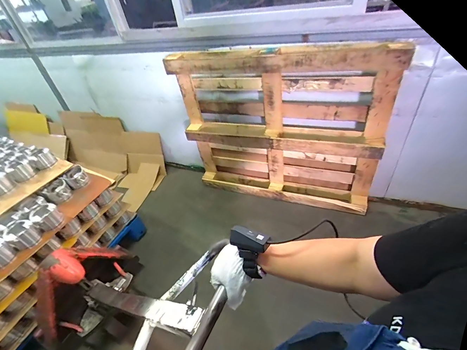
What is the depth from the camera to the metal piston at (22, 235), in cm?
111.9
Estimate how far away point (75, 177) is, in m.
1.336
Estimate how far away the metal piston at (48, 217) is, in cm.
119.1
